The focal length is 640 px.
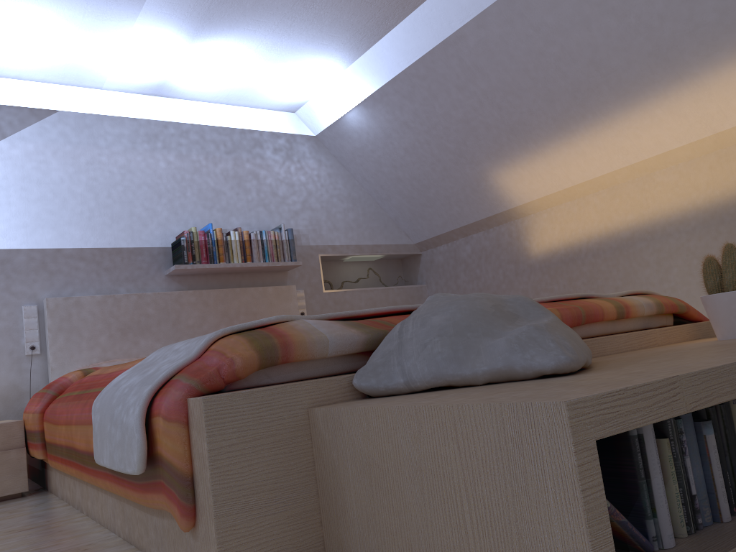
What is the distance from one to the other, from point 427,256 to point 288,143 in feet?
4.92

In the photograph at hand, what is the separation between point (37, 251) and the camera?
3.83 meters

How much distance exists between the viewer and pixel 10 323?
368cm

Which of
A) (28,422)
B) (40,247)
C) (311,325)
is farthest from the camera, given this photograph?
(40,247)

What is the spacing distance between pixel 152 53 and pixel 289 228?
1.44 meters

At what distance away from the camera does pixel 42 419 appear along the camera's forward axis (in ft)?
8.83

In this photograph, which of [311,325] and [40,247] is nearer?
[311,325]

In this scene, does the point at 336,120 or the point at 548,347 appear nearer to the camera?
the point at 548,347

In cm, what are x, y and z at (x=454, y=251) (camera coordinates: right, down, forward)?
(70, -20, 516)

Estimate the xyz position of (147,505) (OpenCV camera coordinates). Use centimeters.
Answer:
(-48, 50, 139)

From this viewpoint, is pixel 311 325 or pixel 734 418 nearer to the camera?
pixel 734 418

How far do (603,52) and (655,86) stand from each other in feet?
1.08

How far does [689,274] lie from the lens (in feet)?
11.7

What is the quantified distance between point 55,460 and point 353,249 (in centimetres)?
304

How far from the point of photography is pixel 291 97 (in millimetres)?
4742

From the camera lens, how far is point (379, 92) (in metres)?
4.40

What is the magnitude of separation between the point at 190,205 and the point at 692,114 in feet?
10.3

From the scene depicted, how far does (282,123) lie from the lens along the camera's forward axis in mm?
4954

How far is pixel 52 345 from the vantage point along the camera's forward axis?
145 inches

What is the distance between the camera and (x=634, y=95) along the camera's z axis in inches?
135

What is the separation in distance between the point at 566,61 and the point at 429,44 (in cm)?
85

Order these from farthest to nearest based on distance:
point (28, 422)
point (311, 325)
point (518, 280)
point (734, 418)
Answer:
point (518, 280) → point (28, 422) → point (311, 325) → point (734, 418)

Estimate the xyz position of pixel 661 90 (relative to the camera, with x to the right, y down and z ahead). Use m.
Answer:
(1.54, -0.97, 3.34)
